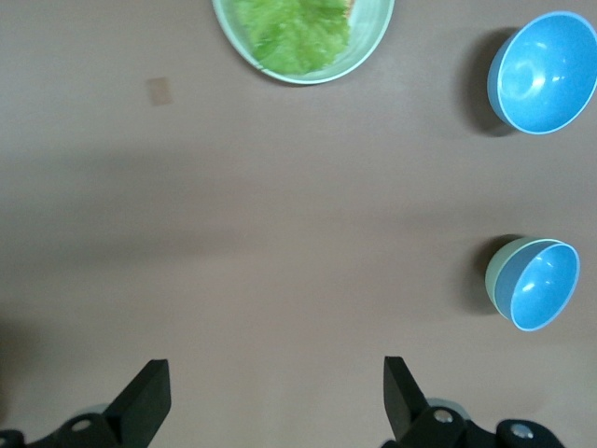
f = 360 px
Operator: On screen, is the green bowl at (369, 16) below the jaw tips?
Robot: no
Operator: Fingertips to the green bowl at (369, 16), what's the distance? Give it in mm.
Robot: 412 mm
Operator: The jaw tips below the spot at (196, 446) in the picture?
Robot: no
